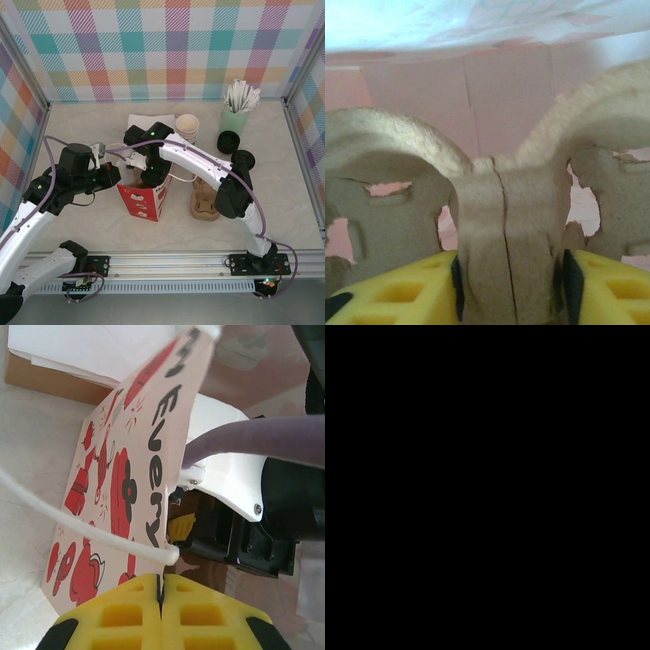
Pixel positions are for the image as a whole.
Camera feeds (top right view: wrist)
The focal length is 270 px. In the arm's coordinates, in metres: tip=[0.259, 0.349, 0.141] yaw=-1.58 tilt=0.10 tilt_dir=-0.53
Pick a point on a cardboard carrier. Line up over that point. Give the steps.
Cardboard carrier: pixel (622, 203)
Where the gripper would land: (514, 263)
Offset right in the image ≈ 0.038 m
Offset up in the image ≈ 0.020 m
Image right, in the arm's axes = (cos(yaw), sin(yaw)) = (cos(-1.58), sin(-1.58)) = (-0.009, -1.000)
Image up, in the arm's axes = (-sin(yaw), cos(yaw)) = (1.000, -0.009)
Move = offset right × image right + offset up × image up = 0.038 × (-0.009, -1.000) + 0.020 × (1.000, -0.009) = (0.020, -0.038) m
Goal = tip + move = (0.259, 0.349) + (0.020, -0.038) = (0.279, 0.311) m
Distance to move = √(0.020² + (-0.038)²) = 0.043 m
Already lined up (within 0.02 m)? 0.043 ≥ 0.02, so no
